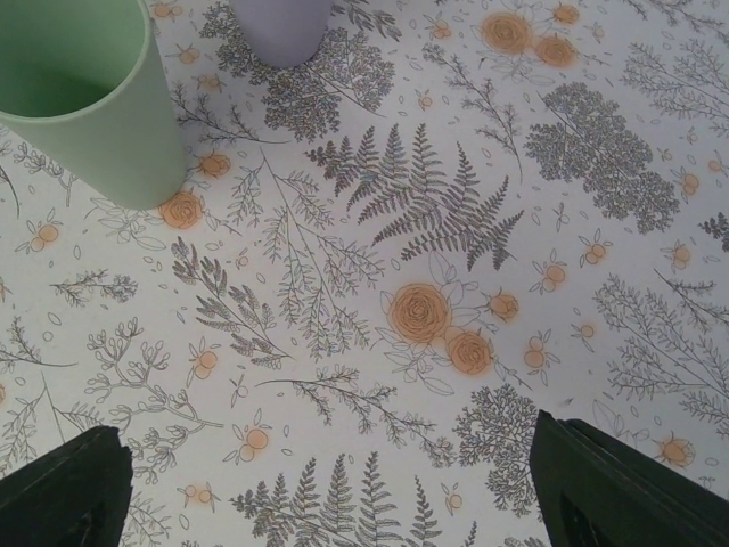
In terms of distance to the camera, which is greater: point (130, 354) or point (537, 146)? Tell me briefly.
Point (537, 146) is the more distant one.
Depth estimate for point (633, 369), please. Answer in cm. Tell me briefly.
33.1cm, roughly.
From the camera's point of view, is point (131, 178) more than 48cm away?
No
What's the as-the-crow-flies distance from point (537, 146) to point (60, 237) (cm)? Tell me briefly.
About 34.1cm.
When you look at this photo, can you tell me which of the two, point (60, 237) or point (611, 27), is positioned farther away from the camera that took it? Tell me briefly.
The more distant is point (611, 27).
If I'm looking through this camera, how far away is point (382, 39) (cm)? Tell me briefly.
Roughly 38.1cm from the viewpoint.
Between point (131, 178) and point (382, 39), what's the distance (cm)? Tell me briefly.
Approximately 22.2cm.
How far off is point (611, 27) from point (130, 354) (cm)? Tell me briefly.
Roughly 44.0cm in a straight line.
